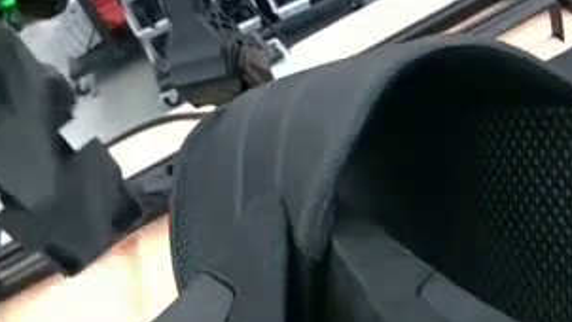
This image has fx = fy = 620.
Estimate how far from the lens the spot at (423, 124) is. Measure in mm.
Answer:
It's 149 millimetres away.
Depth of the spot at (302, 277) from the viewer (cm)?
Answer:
Depth: 9.0 centimetres.
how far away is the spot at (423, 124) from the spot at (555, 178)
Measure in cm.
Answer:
Looks like 3.2 centimetres.
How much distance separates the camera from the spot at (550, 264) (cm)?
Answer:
Roughly 15.1 centimetres.
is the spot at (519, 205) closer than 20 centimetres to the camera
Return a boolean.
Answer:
true
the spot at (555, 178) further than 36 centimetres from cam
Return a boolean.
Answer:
false
